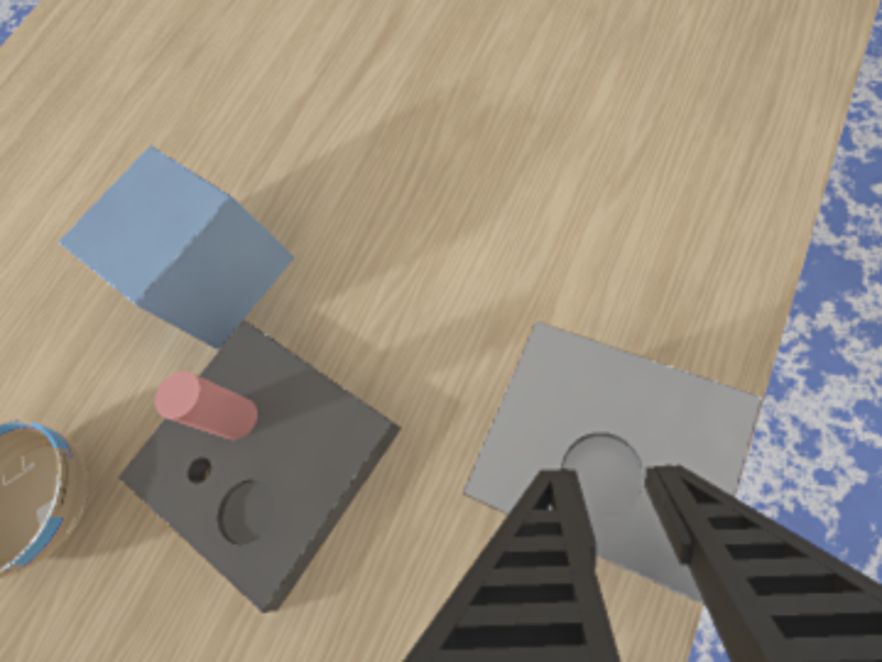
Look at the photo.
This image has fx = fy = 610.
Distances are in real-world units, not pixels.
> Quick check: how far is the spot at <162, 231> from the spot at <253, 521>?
13 cm
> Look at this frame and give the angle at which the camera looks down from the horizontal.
64 deg
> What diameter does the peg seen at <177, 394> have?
2 cm
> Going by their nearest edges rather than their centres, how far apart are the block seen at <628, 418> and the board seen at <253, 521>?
6 cm
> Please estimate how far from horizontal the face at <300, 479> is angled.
0 deg
